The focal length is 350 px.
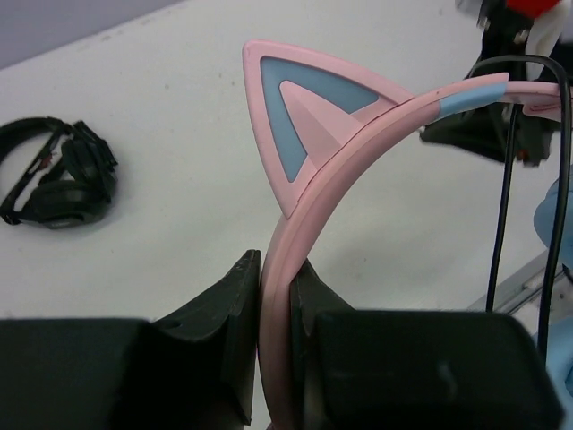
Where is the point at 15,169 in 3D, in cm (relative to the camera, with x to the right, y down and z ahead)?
(-39.9, -7.3, 50.4)

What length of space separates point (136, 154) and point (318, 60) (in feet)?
1.620

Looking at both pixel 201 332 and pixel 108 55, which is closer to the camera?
pixel 201 332

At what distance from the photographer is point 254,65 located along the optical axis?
10.2 cm

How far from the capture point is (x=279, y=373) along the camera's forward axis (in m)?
0.106

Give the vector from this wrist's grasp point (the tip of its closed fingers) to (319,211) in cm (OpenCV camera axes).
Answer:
(1.5, -1.9, -4.6)

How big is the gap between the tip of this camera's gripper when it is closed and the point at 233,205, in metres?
0.372

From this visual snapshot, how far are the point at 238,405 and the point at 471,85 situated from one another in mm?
108

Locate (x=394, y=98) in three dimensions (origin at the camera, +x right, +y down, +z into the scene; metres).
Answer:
(0.031, -0.036, 0.102)

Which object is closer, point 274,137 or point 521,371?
point 521,371

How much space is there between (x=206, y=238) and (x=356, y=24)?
482 mm

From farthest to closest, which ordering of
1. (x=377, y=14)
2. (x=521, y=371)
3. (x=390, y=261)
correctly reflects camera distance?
(x=377, y=14) > (x=390, y=261) > (x=521, y=371)

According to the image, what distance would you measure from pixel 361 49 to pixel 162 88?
0.353 metres

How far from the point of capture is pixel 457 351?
32 mm

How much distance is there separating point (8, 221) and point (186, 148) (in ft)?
0.826

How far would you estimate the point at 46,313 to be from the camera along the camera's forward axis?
447 millimetres

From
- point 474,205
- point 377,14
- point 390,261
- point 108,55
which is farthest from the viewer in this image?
point 377,14

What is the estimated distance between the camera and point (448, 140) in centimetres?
29.8

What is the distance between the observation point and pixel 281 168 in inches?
4.07

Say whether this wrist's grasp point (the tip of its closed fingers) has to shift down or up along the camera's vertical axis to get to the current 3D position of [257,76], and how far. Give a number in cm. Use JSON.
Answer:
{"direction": "up", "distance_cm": 5.8}

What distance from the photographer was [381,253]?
1.647ft

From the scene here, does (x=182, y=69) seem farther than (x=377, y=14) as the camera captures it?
No

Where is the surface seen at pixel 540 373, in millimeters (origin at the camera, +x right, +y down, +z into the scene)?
(23, 14, 31)

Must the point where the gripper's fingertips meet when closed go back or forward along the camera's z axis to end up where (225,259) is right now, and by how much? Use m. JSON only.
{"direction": "forward", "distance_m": 0.336}

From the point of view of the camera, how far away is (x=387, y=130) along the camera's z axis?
0.332ft

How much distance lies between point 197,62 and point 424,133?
43.9 cm

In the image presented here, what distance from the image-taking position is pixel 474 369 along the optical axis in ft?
0.101
